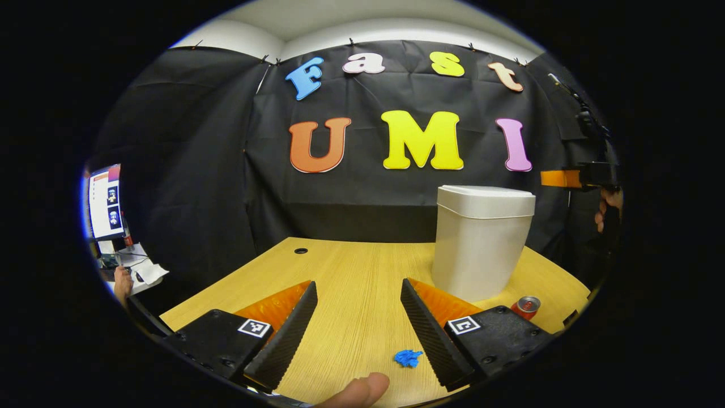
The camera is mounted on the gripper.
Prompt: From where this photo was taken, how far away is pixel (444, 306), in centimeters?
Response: Around 8.7cm.

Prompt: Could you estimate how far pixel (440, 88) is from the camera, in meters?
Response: Somewhere near 0.568m.

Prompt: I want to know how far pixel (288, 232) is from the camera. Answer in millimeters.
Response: I'd say 786mm.

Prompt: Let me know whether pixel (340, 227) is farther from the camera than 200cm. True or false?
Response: false

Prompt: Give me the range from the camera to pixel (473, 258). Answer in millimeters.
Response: That's 245mm.

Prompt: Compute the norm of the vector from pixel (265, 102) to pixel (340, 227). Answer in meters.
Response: It's about 0.821m.

